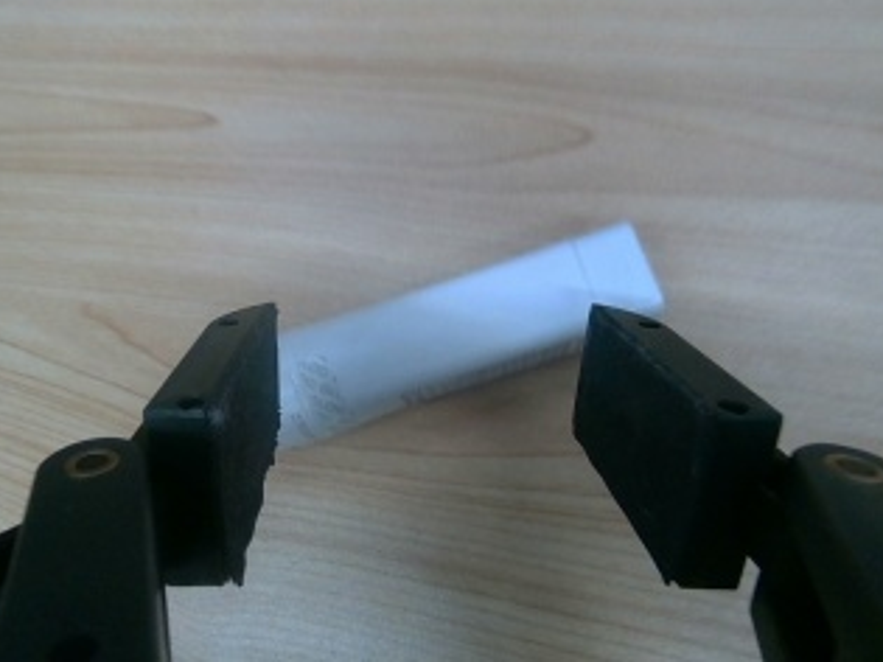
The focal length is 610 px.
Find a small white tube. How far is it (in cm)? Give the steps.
Location: (463, 349)
Edges: (441, 282), (474, 383)
Size in the image = sqrt((474 - 441)^2 + (383 - 282)^2) = 106 px
Physical size ≈ 2.2 cm
Depth = focal length * physical size / size in the image = 610 * 2.2 / 106 = 12.7 cm
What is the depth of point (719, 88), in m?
0.137
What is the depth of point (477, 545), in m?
0.129
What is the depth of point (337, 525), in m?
0.136
